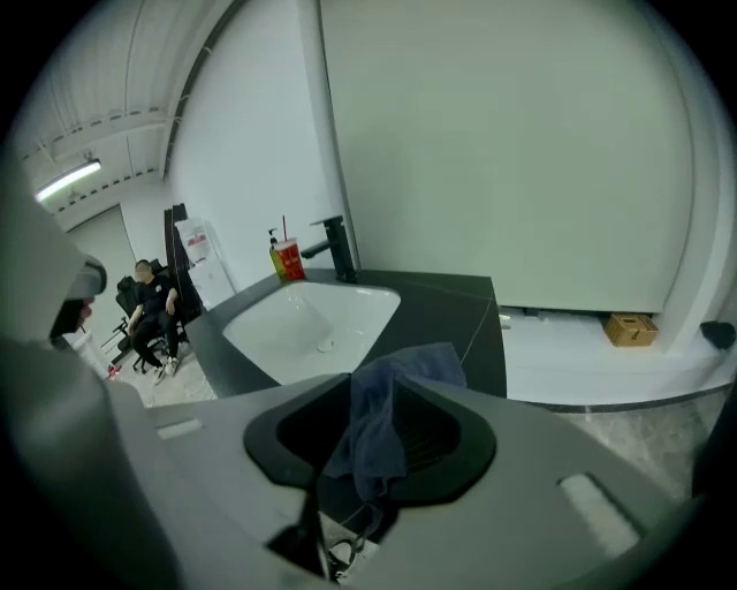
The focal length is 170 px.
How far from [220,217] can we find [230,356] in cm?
141.4

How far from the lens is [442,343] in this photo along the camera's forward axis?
228 mm

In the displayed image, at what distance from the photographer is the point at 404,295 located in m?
0.370

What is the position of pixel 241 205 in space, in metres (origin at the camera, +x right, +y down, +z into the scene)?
(-0.816, -0.533, 0.837)

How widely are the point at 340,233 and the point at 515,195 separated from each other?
0.546m

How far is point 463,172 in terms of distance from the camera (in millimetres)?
441

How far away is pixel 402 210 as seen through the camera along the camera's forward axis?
0.593 metres

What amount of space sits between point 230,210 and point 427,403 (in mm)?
1450

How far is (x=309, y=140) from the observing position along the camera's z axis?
489mm

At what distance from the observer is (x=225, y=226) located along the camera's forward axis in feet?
3.421

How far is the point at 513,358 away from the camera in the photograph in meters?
0.498

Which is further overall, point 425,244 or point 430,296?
point 425,244

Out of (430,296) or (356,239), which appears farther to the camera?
(356,239)

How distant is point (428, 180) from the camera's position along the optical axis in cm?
50.1

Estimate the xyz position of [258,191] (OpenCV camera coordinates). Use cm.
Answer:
(-59.8, -52.1, 71.9)

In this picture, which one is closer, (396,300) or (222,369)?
(222,369)

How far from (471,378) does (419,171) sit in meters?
0.603
